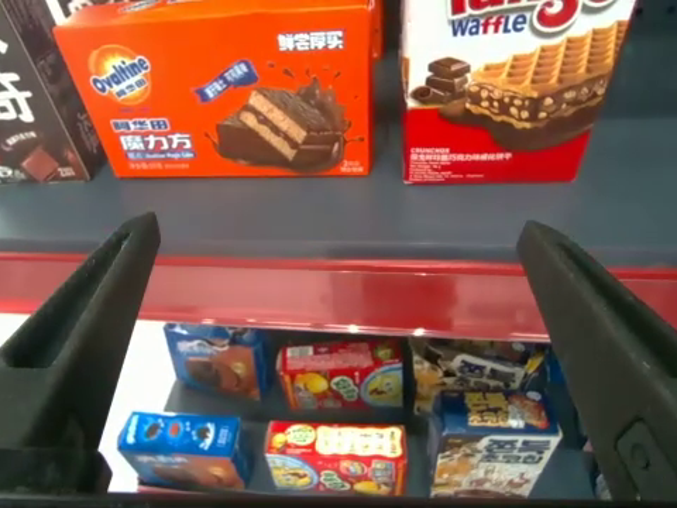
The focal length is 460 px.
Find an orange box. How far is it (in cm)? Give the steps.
Position in the image: (224, 82)
Edge pixels: (78, 88), (370, 88)
Apparent size = 370 - 78 = 292 px
Physical size: about 17.4 cm
Depth = focal length * physical size / apparent size = 460 * 17.4 / 292 = 27.4 cm
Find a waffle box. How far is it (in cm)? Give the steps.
Position in the image: (509, 61)
Edge pixels: (405, 91), (605, 91)
Apparent size = 605 - 405 = 200 px
Physical size: about 9.6 cm
Depth = focal length * physical size / apparent size = 460 * 9.6 / 200 = 22.1 cm
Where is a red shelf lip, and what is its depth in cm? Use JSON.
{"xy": [397, 297], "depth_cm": 24.2}
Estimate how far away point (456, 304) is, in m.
0.240
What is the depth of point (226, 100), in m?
0.264
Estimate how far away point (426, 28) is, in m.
0.218
